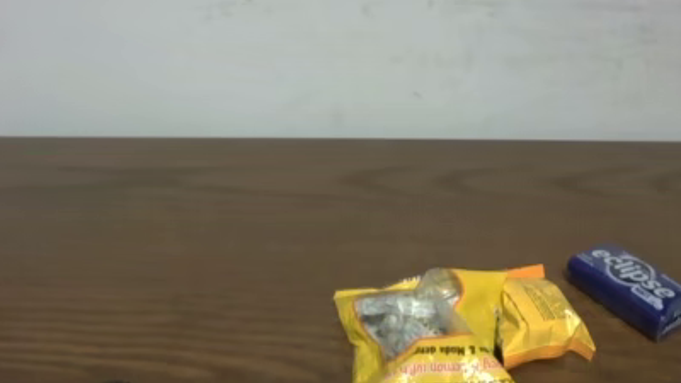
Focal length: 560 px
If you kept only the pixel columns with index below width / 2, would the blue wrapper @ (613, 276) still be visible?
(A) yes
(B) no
B
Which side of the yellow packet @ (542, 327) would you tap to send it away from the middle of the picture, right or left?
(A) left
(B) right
A
